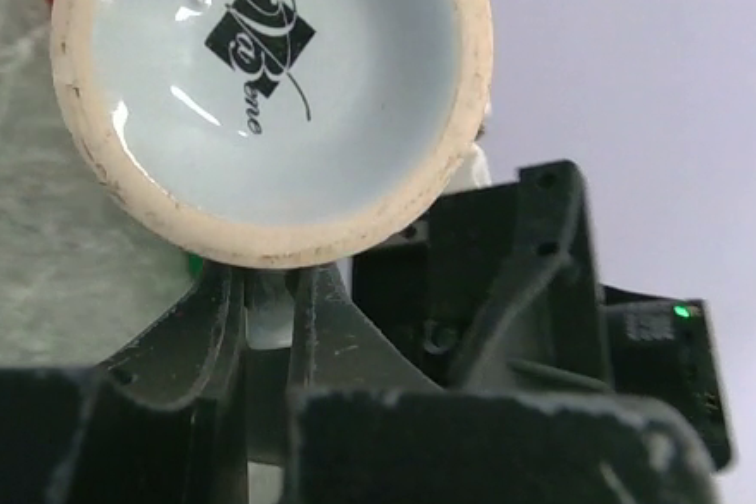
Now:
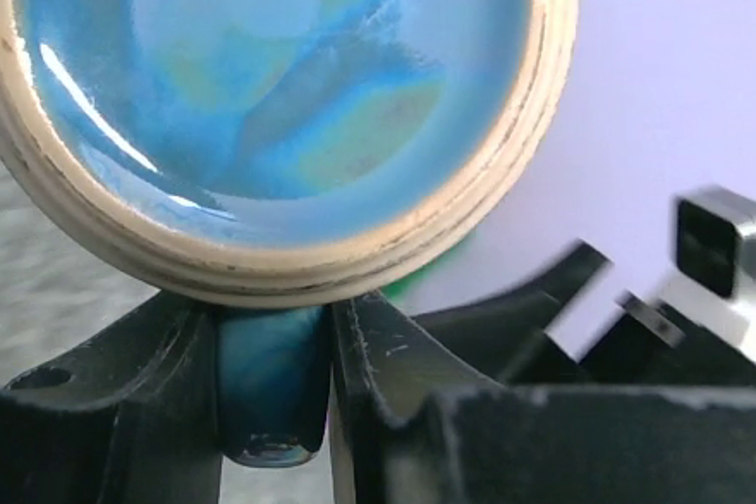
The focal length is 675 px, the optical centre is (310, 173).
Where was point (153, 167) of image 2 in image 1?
moved
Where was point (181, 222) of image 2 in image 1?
moved
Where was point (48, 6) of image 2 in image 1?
moved
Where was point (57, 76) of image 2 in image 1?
moved
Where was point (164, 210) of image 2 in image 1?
moved
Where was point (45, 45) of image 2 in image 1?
moved
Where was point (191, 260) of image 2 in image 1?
moved
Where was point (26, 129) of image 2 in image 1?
moved
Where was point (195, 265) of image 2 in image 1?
moved
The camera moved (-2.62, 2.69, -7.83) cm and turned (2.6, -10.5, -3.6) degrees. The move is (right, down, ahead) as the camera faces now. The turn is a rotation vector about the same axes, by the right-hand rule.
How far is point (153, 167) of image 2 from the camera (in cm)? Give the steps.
Same point in image 1: it moved, so can't triangulate
Estimated depth ≈ 8.3 cm
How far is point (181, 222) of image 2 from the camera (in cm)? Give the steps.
Same point in image 1: it moved, so can't triangulate
Estimated depth ≈ 8.3 cm
